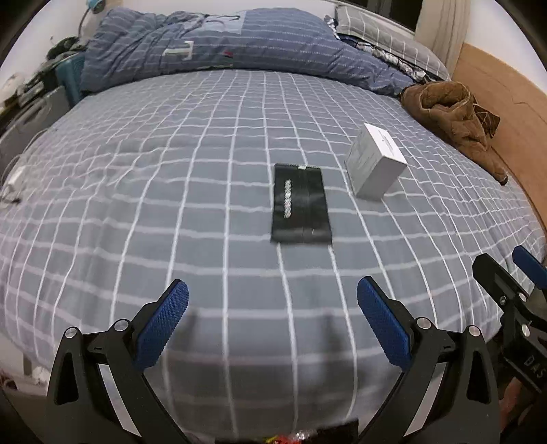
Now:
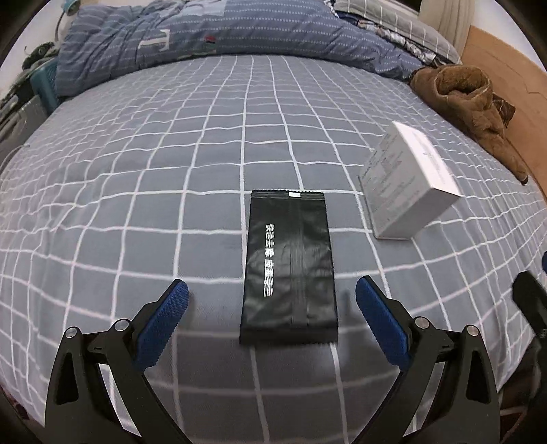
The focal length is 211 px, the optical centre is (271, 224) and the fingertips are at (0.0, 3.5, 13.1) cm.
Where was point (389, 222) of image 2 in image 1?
[362, 182]
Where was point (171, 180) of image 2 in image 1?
[218, 154]
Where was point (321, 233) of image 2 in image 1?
[319, 187]
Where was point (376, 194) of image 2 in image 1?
[354, 169]
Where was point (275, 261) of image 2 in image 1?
[291, 199]
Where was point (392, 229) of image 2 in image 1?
[365, 188]
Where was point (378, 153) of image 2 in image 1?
[356, 143]
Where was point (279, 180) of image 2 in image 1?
[292, 159]
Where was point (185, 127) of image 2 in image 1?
[221, 124]
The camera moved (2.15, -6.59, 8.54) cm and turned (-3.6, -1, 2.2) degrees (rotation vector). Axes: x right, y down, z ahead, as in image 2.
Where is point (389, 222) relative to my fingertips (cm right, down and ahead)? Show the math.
Same point in image 1: (362, 182)
Lens distortion: too large to triangulate
Depth by eye ≈ 13.7 cm
Right of the camera ≈ 8.6 cm
Down from the camera ≈ -0.2 cm
Offset = (right, down, depth) - fingertips = (8.6, -0.2, 13.7) - (0.0, 3.5, 13.1) = (8.6, -3.7, 0.6) cm
If I closed now, would that point be between the fingertips? no
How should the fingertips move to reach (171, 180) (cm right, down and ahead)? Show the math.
Same point in image 1: (218, 154)
Lens distortion: too large to triangulate
Depth by eye ≈ 17.2 cm
Right of the camera ≈ -9.1 cm
Down from the camera ≈ -4.0 cm
Offset = (right, down, depth) - fingertips = (-9.1, -4.0, 17.2) - (0.0, 3.5, 13.1) = (-9.1, -7.5, 4.1) cm
If I closed now, would that point be between the fingertips? no
